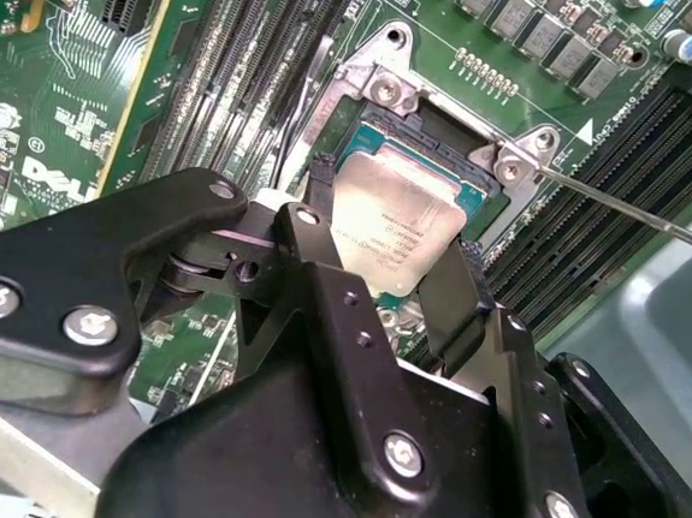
**camera to the cpu seen at (395, 231) distance pls**
about 14.8 centimetres

**camera to the spot at (339, 304) distance pls**
about 8.3 centimetres

**camera to the spot at (372, 107) distance pls**
about 14.2 centimetres

